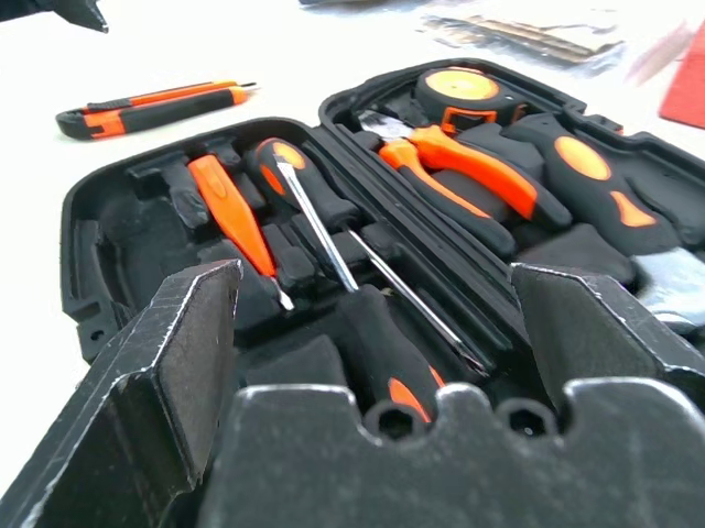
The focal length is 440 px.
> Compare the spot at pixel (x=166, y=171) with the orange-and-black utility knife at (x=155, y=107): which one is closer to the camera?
the spot at pixel (x=166, y=171)
